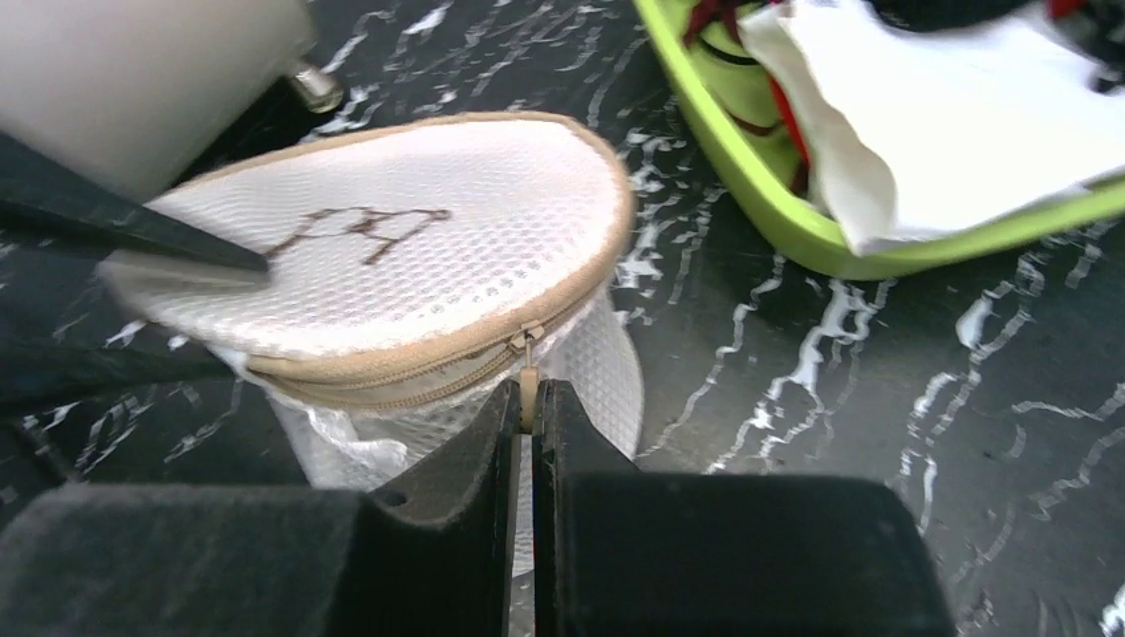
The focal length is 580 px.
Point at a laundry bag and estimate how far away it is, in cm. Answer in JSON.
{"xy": [439, 228], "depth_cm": 16.7}
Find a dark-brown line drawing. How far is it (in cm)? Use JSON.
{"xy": [365, 226], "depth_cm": 17.2}
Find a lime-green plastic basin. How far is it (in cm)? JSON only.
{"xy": [751, 159], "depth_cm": 22.3}
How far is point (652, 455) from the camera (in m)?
0.270
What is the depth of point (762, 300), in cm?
28.6
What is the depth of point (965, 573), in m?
0.235
